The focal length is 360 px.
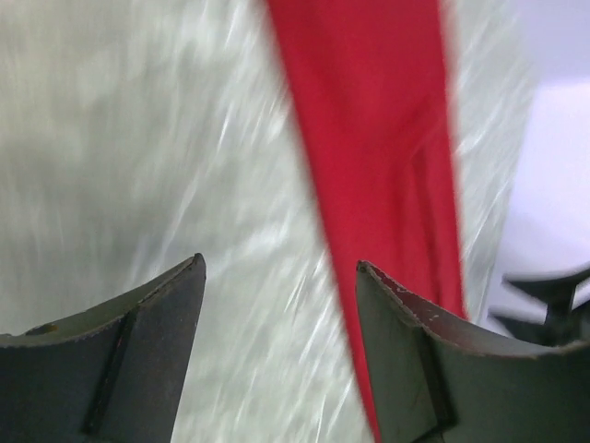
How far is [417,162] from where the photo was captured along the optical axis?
1.310ft

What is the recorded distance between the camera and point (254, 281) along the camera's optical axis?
0.272 metres

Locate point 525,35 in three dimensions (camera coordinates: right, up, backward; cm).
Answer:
(39.2, 31.9, -60.4)

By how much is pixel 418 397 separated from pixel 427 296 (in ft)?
1.541

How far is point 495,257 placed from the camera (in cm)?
74.7

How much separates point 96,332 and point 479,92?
577mm

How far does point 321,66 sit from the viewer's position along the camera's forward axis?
0.872ft

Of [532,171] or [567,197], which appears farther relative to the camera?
[532,171]

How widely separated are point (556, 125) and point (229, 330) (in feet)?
2.585

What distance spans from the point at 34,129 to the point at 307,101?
0.560 ft

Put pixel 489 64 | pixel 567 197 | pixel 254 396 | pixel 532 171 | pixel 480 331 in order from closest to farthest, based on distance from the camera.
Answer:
pixel 480 331
pixel 254 396
pixel 489 64
pixel 567 197
pixel 532 171

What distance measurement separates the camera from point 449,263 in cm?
55.0

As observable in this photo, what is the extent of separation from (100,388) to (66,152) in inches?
5.38

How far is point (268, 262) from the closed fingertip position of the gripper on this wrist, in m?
0.130

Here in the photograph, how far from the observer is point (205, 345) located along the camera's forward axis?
25.0 cm

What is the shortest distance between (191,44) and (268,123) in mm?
71

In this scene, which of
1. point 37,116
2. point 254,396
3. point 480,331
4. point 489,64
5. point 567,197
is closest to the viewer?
point 480,331

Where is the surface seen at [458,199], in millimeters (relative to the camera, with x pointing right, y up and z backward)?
(244, 36, -531)

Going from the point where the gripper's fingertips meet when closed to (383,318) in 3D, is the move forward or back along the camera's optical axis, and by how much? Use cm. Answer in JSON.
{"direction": "back", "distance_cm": 4.6}

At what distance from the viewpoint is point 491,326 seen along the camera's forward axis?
0.732 meters

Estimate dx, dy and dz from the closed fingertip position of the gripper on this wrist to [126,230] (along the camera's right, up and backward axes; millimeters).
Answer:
(-85, 14, -47)

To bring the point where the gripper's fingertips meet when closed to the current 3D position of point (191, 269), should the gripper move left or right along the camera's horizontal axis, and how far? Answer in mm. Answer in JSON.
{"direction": "left", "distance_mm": 31}

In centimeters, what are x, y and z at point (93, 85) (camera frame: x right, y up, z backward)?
(-9.6, 6.6, -17.1)

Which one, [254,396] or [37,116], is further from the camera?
[254,396]

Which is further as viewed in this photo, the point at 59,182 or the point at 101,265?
the point at 101,265

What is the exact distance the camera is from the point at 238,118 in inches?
9.20

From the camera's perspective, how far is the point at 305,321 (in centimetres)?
32.6
